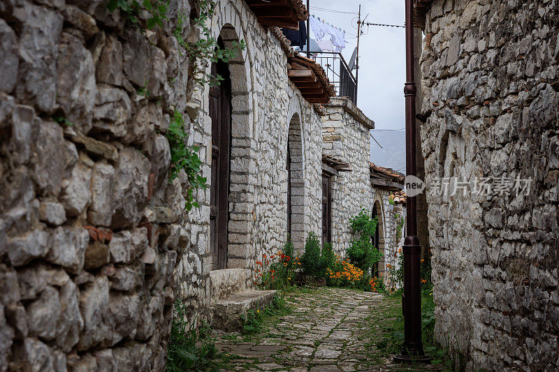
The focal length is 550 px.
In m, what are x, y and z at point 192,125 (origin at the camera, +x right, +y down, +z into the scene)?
(-0.79, -0.55, 4.96)

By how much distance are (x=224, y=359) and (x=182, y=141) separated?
7.79 feet

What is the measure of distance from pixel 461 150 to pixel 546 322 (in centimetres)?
159

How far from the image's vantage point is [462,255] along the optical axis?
4.03m

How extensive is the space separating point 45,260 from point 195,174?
144cm

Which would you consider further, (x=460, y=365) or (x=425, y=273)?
(x=425, y=273)

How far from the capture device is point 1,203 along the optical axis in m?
1.35

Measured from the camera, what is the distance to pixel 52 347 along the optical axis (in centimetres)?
154

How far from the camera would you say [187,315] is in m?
4.90

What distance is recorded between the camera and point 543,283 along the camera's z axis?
9.45ft

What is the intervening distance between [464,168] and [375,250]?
978 centimetres

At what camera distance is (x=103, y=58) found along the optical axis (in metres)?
1.85

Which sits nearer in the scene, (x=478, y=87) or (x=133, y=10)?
(x=133, y=10)

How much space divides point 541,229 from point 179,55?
2.06m

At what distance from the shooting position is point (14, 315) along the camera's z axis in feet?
4.52

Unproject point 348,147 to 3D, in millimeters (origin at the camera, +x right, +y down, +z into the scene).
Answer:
(1758, -982, 13984)

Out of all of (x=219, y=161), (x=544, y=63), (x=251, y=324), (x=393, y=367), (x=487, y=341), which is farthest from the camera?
(x=219, y=161)

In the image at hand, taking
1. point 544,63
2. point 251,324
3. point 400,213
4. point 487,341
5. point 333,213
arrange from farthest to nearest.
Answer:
1. point 400,213
2. point 333,213
3. point 251,324
4. point 487,341
5. point 544,63

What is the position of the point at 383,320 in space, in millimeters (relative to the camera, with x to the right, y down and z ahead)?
(1248, 1622, 6586)

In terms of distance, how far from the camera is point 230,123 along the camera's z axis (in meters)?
7.01

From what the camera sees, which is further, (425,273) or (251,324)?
(425,273)

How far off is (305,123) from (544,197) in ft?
26.8

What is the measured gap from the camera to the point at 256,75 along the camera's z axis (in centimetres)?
731
